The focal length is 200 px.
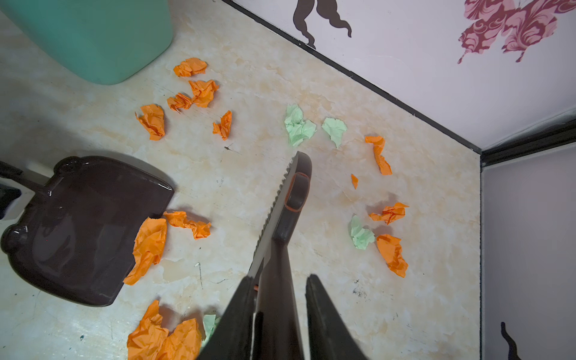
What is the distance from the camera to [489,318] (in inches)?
16.96

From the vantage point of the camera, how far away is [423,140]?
19.09 inches

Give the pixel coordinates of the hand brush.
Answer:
(294, 192)

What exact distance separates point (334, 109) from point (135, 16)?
1.206 feet

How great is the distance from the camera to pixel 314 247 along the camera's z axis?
13.71 inches

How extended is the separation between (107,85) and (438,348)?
2.309 feet

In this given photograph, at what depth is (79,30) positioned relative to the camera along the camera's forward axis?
0.243 metres

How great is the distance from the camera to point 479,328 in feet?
1.251

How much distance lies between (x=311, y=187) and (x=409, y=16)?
37.1 cm

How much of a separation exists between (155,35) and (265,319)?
16.54 inches

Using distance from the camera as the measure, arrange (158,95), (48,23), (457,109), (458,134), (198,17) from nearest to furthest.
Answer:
(48,23) → (158,95) → (198,17) → (457,109) → (458,134)

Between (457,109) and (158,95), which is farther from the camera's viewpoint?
(457,109)

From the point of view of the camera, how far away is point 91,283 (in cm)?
26.2

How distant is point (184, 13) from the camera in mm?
417

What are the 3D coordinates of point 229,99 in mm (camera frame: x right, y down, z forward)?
(-95, -128, 388)

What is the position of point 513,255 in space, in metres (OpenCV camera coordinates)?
(0.506, 0.172, 0.438)

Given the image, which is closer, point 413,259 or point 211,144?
point 211,144

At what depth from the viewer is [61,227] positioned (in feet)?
0.881
